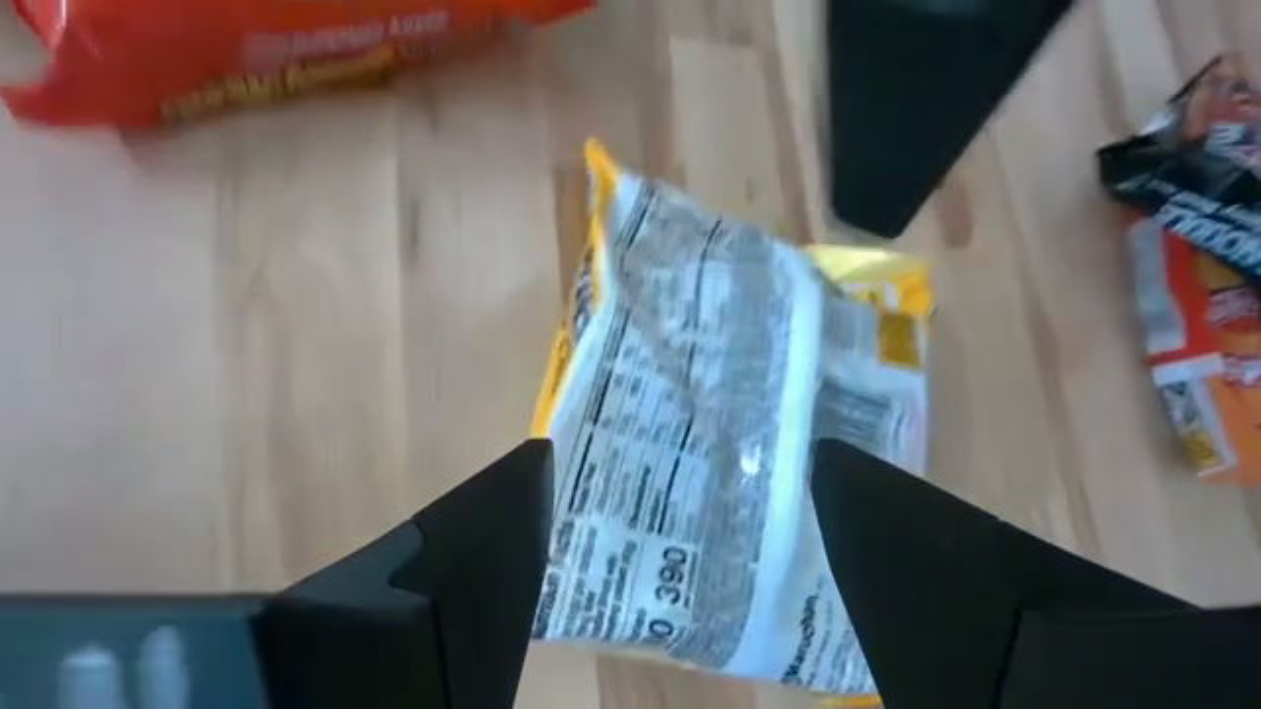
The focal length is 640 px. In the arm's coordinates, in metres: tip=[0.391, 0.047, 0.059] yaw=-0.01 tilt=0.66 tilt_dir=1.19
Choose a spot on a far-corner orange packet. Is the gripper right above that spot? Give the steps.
Far-corner orange packet: at (160, 62)
Where the gripper would land: (633, 486)
Gap right in the picture ≈ -0.113 m
Gap up in the picture ≈ 0.096 m
Picture right, in the arm's axes = (cos(yaw), sin(yaw)) = (cos(-0.01), sin(-0.01)) = (1.000, -0.010)
Picture up, in the arm's axes = (-sin(yaw), cos(yaw)) = (0.010, 1.000)
Move = gap right × picture right + gap up × picture up = -0.113 × (1.000, -0.010) + 0.096 × (0.010, 1.000) = (-0.112, 0.097) m
Target = tip + move = (0.391, 0.047) + (-0.112, 0.097) = (0.279, 0.144) m
Distance to move = √((-0.112)² + 0.097²) = 0.148 m
Lined up (within 0.02 m)? 0.148 ≥ 0.02, so no
